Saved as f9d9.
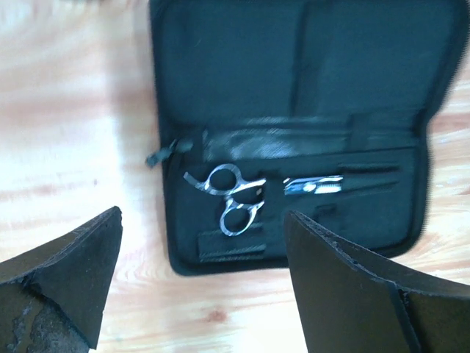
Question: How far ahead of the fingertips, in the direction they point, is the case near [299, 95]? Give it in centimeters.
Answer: 11.9 centimetres

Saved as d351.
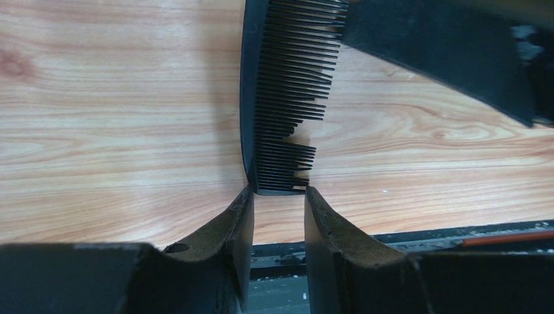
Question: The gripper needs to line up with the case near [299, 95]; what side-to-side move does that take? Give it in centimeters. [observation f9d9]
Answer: right: 7.2 centimetres

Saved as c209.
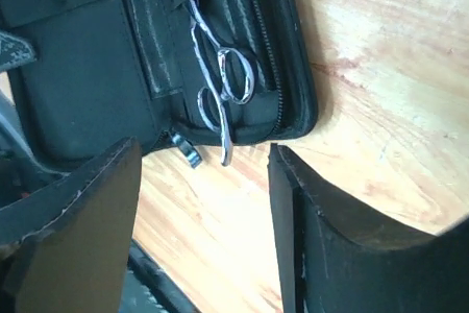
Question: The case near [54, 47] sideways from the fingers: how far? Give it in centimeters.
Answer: left: 10.0 centimetres

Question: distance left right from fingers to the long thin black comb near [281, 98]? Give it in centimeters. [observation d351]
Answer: right: 0.1 centimetres

